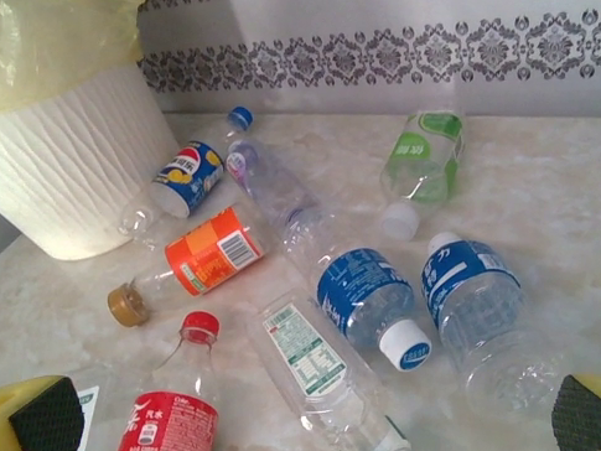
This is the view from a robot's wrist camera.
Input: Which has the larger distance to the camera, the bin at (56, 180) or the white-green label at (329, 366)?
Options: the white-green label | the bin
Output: the bin
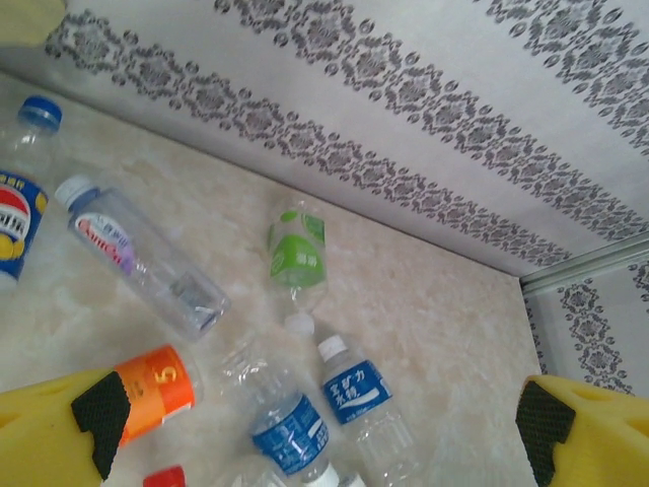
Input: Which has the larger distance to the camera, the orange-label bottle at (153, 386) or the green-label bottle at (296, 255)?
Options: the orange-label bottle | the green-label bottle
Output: the green-label bottle
